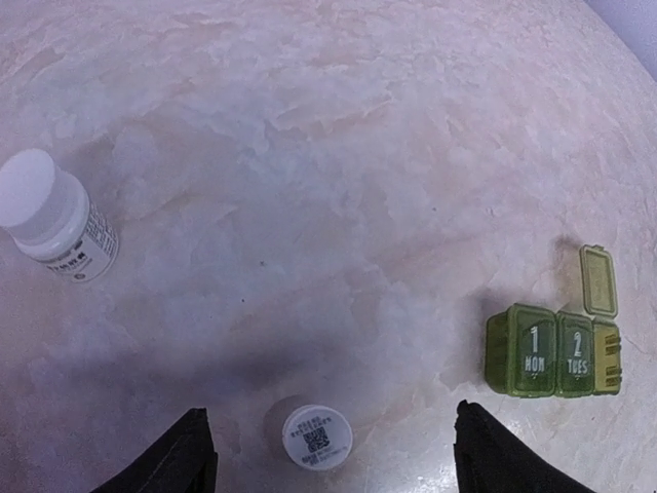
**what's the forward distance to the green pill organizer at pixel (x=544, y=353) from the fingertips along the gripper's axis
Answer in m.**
Around 0.038 m

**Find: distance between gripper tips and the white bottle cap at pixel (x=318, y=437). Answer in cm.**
Around 3.5 cm

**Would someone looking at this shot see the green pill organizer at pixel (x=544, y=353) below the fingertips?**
No

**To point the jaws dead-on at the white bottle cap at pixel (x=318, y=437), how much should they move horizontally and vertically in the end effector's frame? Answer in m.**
Left: 0.005 m, down: 0.031 m

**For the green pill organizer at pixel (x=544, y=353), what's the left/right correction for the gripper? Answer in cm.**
Right: 9.3 cm

